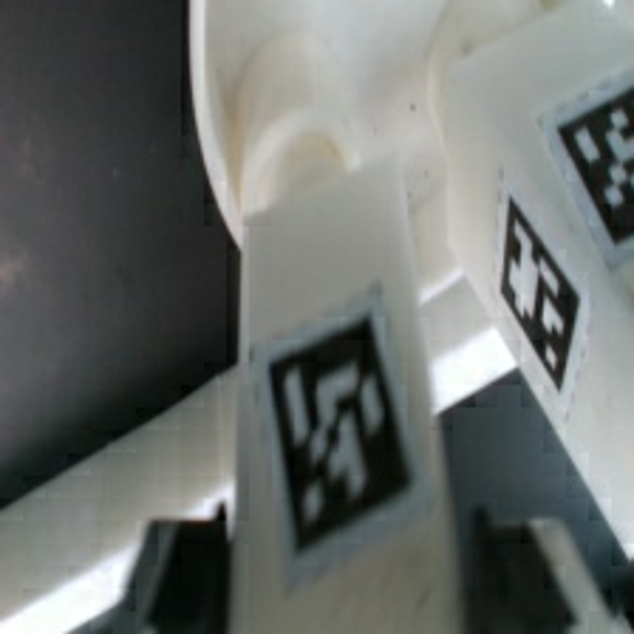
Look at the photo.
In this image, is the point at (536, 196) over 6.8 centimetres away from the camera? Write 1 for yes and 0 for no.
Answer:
1
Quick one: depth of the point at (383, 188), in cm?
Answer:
The camera is 8.6 centimetres from the point at (383, 188).
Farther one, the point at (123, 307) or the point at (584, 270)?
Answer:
My answer is the point at (123, 307).
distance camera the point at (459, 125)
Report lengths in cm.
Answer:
The depth is 11.5 centimetres.
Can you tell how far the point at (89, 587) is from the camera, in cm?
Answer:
That's 17.4 centimetres.
